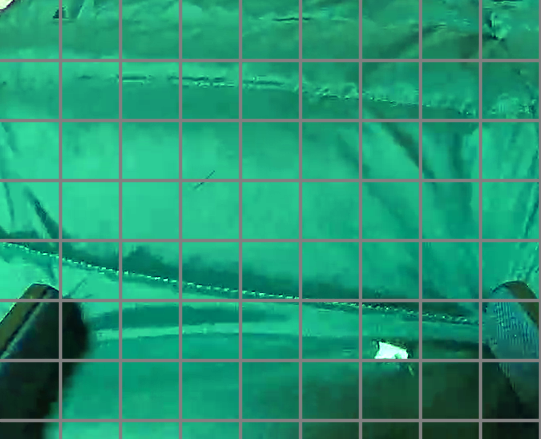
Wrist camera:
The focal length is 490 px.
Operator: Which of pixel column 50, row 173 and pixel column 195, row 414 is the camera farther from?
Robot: pixel column 50, row 173
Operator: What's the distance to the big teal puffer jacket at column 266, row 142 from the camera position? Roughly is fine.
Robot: around 12 cm
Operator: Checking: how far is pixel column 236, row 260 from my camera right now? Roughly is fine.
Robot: around 12 cm
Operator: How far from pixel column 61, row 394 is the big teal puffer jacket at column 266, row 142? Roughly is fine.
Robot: around 8 cm
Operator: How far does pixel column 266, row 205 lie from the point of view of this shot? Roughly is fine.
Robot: around 12 cm
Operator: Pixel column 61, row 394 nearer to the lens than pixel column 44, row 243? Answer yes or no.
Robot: yes
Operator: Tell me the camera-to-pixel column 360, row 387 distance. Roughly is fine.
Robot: around 10 cm
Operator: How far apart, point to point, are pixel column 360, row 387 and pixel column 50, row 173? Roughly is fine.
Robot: around 10 cm
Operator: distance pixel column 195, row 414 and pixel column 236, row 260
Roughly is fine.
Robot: around 4 cm
